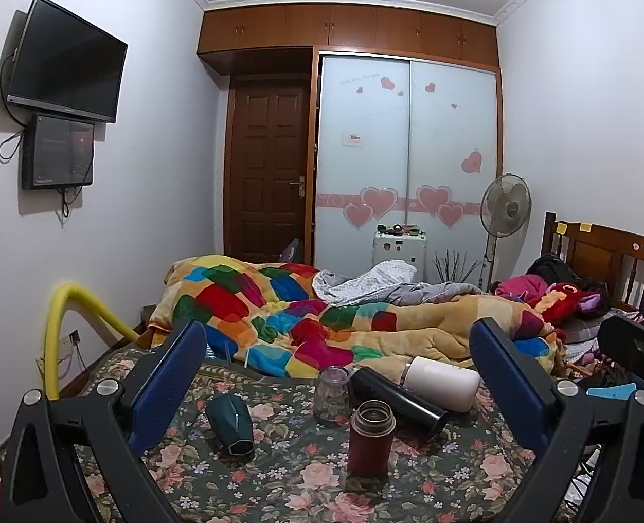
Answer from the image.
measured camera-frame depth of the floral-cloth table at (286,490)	0.366 m.
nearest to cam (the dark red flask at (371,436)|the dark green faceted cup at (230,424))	The dark red flask.
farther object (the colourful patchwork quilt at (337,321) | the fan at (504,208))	The fan.
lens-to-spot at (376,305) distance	1.088 m.
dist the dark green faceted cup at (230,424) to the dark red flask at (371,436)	0.214 m.
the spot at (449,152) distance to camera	2.231 m.
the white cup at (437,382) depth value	0.506 m.
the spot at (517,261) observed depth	2.030 m.
